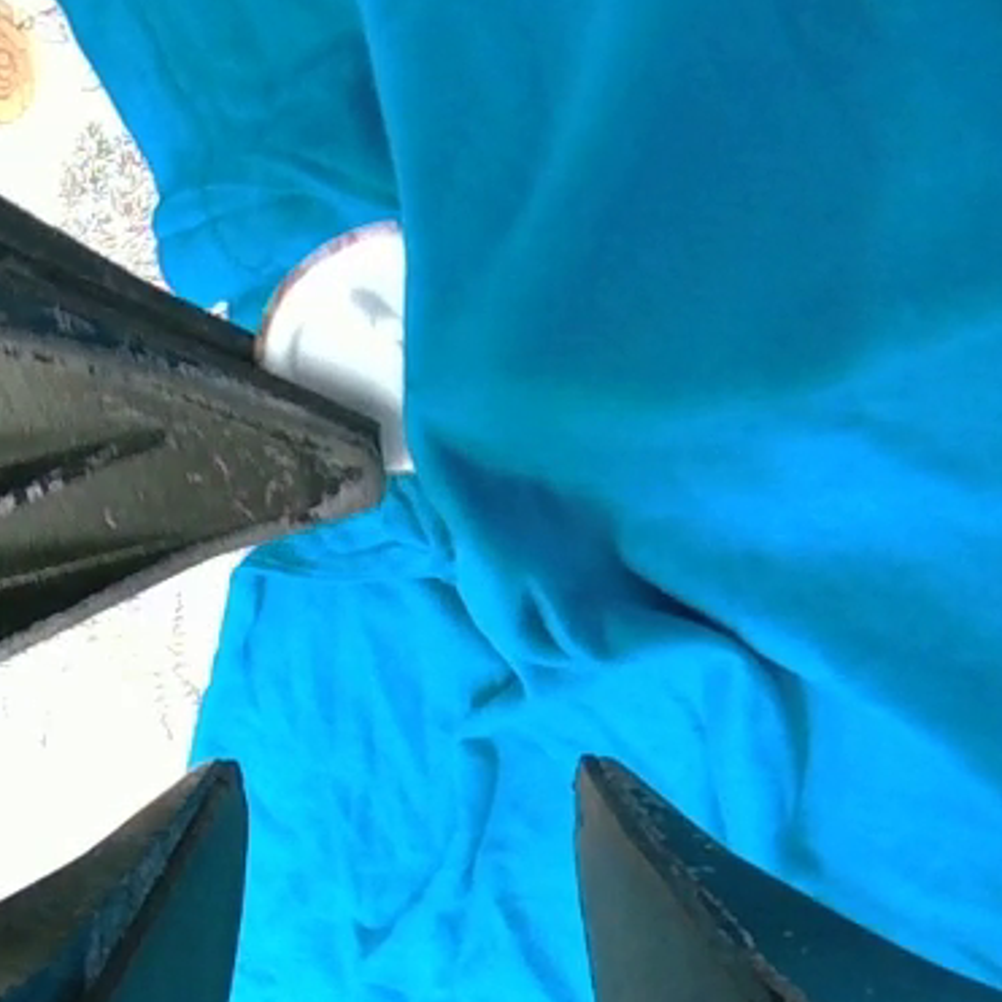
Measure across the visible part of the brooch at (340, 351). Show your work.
Physical size ≈ 2.1 cm
Edges: (257, 355), (400, 349)
Apparent size = sqrt((400 - 257)^2 + (355 - 349)^2) = 143 px
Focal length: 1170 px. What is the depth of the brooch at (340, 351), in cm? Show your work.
Depth = focal length * physical size / apparent size = 1170 * 2.1 / 143 = 17.2 cm
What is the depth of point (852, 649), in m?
0.233
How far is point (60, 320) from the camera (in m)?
0.149
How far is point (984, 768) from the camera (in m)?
0.228
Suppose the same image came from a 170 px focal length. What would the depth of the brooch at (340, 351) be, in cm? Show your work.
Depth = focal length * physical size / apparent size = 170 * 2.1 / 143 = 2.5 cm
